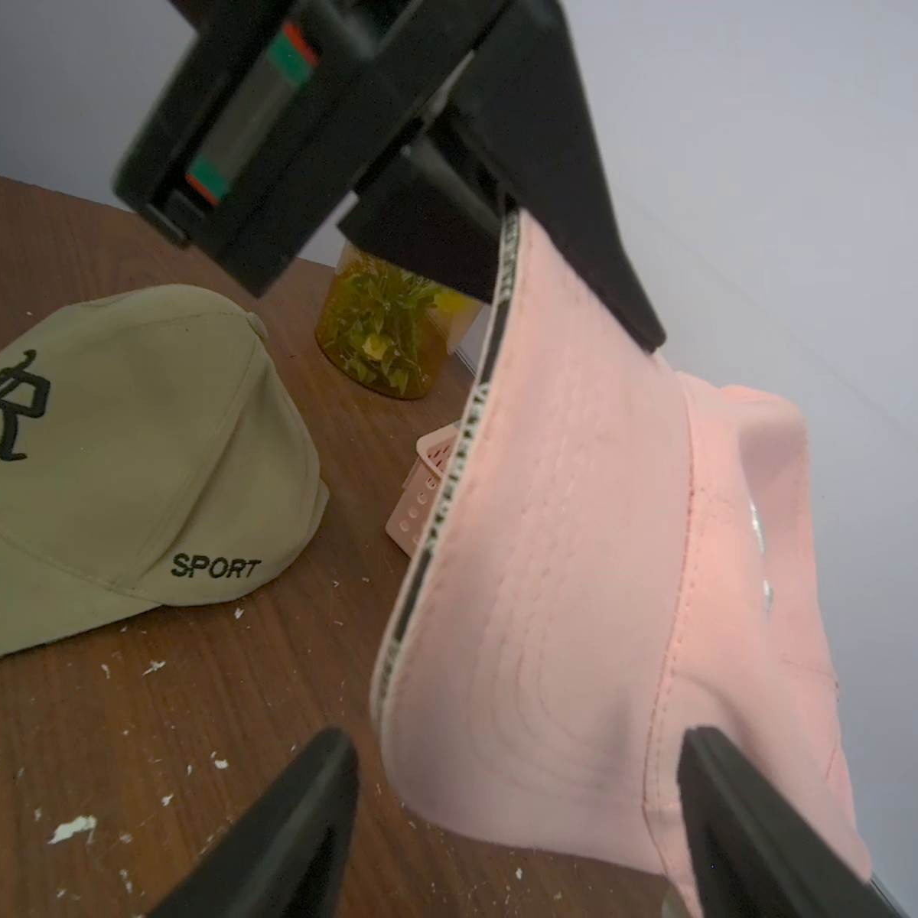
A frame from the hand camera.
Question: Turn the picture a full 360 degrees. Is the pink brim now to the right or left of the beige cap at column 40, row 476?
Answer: right

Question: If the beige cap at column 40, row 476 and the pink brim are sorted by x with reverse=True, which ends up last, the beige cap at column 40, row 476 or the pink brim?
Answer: the beige cap

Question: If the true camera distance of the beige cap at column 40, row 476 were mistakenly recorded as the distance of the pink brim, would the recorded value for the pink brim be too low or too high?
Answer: too high

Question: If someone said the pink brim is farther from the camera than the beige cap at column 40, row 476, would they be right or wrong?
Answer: wrong

